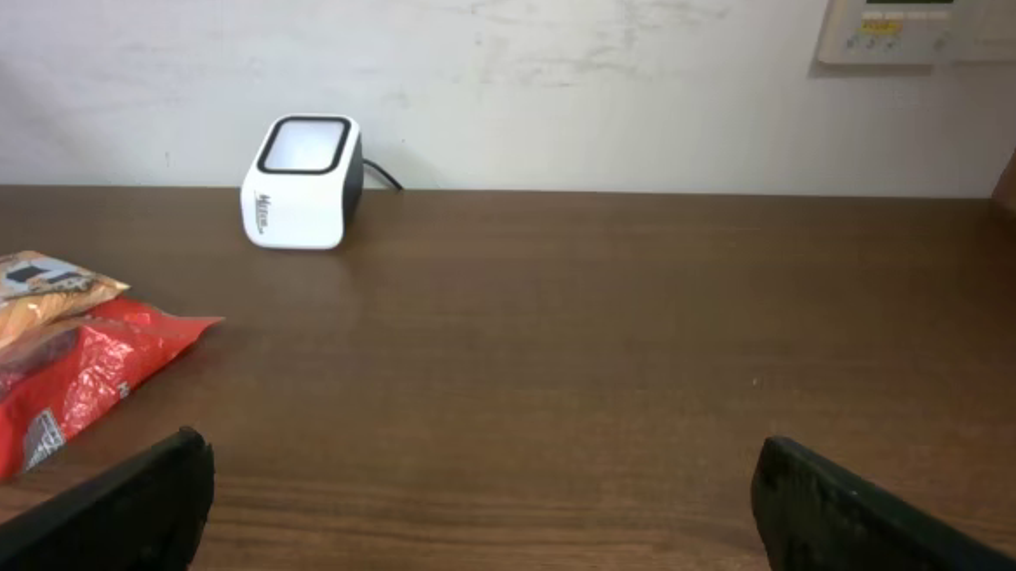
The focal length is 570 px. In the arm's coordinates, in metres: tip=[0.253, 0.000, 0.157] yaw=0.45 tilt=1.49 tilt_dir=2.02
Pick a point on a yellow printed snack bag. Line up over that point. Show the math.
Yellow printed snack bag: pixel (4, 298)
Going straight down, the gripper lands: below the picture
Gap right in the picture: about -0.309 m
Gap up in the picture: about 0.235 m
Picture right, in the arm's axes = (cos(yaw), sin(yaw)) = (cos(0.45), sin(0.45)) = (0.900, 0.435)
Picture up, in the arm's axes = (-sin(yaw), cos(yaw)) = (-0.435, 0.900)
Move = gap right * picture right + gap up * picture up = -0.309 * (0.900, 0.435) + 0.235 * (-0.435, 0.900) = (-0.380, 0.077) m
New position = tip + move = (0.253, 0.000) + (-0.380, 0.077) = (-0.127, 0.077) m
Length of the move = sqrt((-0.380)^2 + 0.077^2) = 0.388 m
Already lined up (within 0.02 m)? 0.388 >= 0.02, so no
